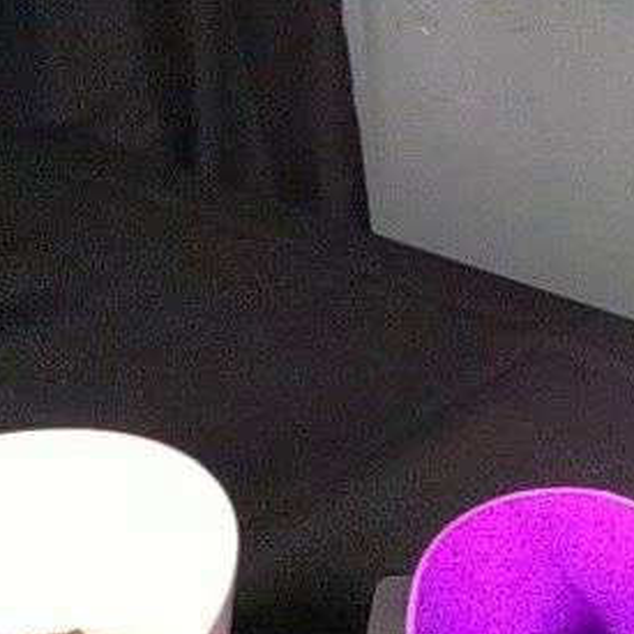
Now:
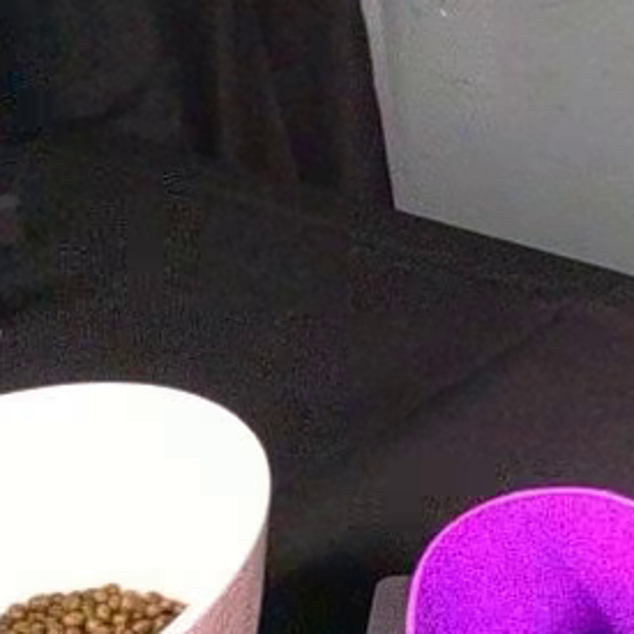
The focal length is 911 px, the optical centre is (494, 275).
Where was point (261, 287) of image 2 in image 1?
[235, 311]
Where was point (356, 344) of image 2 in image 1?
[328, 375]
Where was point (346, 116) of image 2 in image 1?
[325, 129]
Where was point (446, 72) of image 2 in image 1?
[426, 89]
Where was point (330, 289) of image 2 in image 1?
[304, 316]
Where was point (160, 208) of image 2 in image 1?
[134, 224]
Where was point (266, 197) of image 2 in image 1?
[242, 216]
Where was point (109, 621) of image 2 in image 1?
out of view
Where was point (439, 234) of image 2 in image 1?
[414, 261]
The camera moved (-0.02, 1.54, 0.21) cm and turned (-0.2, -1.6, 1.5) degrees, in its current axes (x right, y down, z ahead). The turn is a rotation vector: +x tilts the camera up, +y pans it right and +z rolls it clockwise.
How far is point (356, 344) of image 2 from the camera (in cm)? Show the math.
Match in image 1: (328, 375)
Lens distortion: small
Without the rotation = (328, 375) rotated by (0.2, 1.6, -1.5) degrees = (357, 375)
Shift in y = 375 − 344 = 31 px
Pixels from centre = 375 − 275 = 100 px
Depth = (focal length × move down − pixels from centre × move ahead) ÷ shift = (911 × 1.54 − 100 × 0.21) ÷ 31 = (1402.94 − 21) ÷ 31 = 1381.94 ÷ 31 = 44.6 cm
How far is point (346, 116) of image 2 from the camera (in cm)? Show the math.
Match in image 1: (325, 129)
Lens distortion: small
Without the rotation = (325, 129) rotated by (0.2, 1.6, -1.5) degrees = (347, 131)
Shift in y = 131 − 116 = 15 px
Pixels from centre = 131 − 275 = -144 px
Depth = (focal length × move down − pixels from centre × move ahead) ÷ shift = (911 × 1.54 − (-144) × 0.21) ÷ 15 = (1402.94 − (-30.24)) ÷ 15 = 1433.18 ÷ 15 = 95.5 cm
